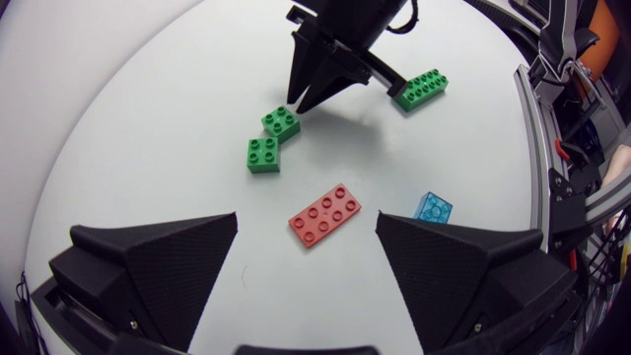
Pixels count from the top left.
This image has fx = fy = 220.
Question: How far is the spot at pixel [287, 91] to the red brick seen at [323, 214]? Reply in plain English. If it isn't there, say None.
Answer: It comes to 169 mm.

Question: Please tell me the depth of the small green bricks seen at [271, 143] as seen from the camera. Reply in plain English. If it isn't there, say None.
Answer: The small green bricks seen at [271, 143] sits about 224 mm away.

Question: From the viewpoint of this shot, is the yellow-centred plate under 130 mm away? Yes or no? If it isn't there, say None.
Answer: None

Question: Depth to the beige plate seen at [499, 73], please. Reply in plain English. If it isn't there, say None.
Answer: None

